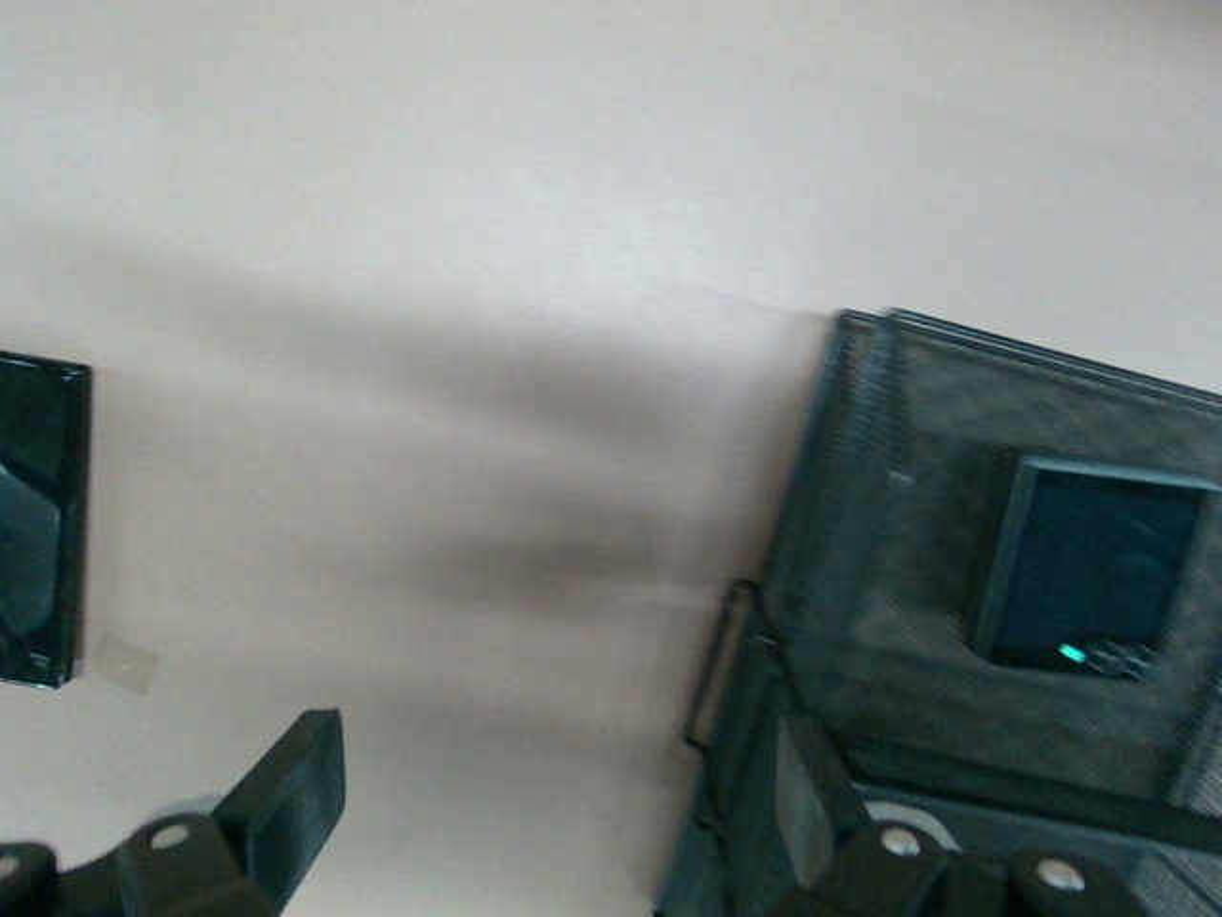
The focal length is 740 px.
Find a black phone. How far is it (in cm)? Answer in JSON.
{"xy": [1093, 566], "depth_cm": 27.4}
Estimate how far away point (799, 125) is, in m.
0.319
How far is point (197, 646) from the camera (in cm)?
36.4
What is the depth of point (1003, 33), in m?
0.312
